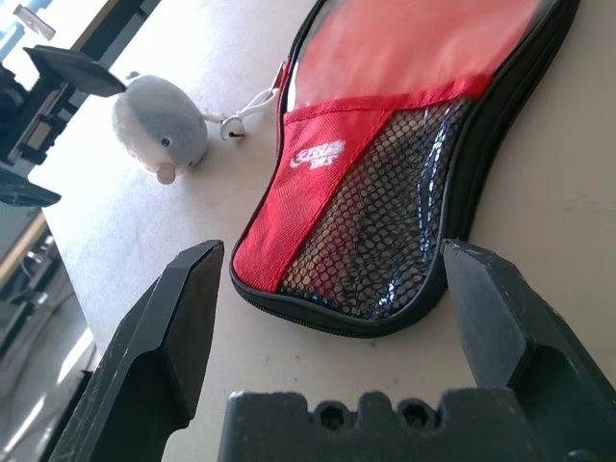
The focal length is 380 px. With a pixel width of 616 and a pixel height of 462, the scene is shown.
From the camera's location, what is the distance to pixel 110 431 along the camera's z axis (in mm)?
62

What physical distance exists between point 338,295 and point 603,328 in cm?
9.3

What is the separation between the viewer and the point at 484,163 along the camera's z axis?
16.3 centimetres

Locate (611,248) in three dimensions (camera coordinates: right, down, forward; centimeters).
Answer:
(10.5, 0.6, 12.8)

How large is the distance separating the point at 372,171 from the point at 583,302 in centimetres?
10.0

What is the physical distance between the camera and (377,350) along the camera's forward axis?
0.515ft

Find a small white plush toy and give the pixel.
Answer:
[159, 134]

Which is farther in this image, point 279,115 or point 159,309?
point 279,115

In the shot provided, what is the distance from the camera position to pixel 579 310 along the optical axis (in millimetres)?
124

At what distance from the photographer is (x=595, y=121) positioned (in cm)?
15.1

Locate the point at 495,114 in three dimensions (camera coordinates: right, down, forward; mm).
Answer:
(84, -51, 165)

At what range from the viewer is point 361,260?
0.170 meters

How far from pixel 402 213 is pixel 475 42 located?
94 millimetres

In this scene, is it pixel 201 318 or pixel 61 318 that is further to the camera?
pixel 61 318

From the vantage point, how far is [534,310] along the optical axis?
83 millimetres

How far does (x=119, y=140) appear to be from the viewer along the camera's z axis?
28.5cm

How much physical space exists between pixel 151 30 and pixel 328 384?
2.286ft

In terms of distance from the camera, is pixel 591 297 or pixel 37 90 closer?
pixel 591 297
